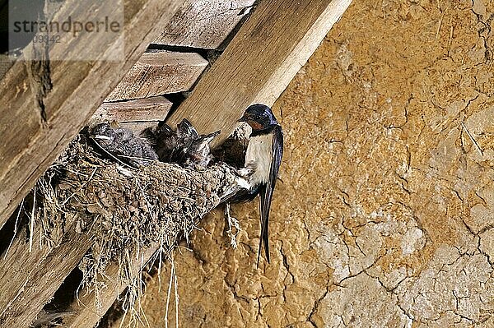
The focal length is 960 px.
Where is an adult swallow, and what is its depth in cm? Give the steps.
Position in the image: (261, 164)
Edge pixels: (258, 265), (263, 105)
Size in pixels = √((263 − 258)² + (265 − 105)²) = 160 px
Physical size ≈ 18.0 cm
Distance = focal length × physical size ÷ size in pixels = 960 × 18.0 ÷ 160 = 108.0 cm
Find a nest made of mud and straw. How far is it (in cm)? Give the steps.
Position in the image: (123, 209)
Edge pixels: (31, 219), (217, 204)
Size in pixels = √((217 − 31)² + (219 − 204)²) = 187 px
Physical size ≈ 17.9 cm
Distance = focal length × physical size ÷ size in pixels = 960 × 17.9 ÷ 187 = 91.9 cm
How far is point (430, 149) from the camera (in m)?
1.130
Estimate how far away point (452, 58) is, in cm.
112.7
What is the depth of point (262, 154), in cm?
107.2
